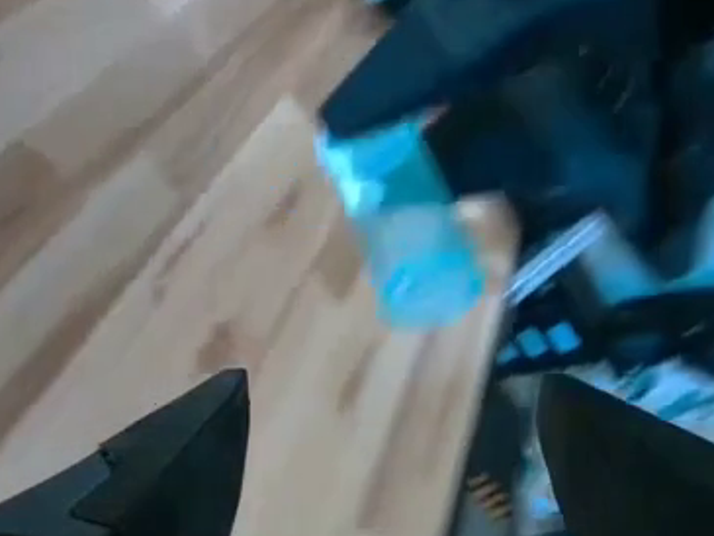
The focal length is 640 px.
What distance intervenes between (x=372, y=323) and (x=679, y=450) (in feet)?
1.352

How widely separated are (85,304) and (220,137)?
14.8 cm

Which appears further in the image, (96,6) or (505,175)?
(96,6)

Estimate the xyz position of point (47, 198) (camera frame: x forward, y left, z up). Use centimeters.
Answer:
(30.9, 15.2, 3.4)

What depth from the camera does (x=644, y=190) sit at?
176 mm

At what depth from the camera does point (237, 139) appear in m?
0.421

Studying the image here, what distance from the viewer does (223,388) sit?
3.75 inches

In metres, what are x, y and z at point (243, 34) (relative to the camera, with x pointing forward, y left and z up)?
(0.449, 0.080, 0.163)

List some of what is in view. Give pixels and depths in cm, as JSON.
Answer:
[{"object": "bottle", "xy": [400, 220], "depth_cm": 19.6}]

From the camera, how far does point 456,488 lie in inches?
20.59

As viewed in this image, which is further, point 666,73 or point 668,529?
point 666,73

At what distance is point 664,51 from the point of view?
6.30 inches

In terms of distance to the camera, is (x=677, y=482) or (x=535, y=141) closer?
(x=677, y=482)

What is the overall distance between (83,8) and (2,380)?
0.680ft

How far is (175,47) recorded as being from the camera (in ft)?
1.301

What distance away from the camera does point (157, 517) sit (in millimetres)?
64

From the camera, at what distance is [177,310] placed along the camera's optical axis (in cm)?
35.2

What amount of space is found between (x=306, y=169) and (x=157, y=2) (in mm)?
146
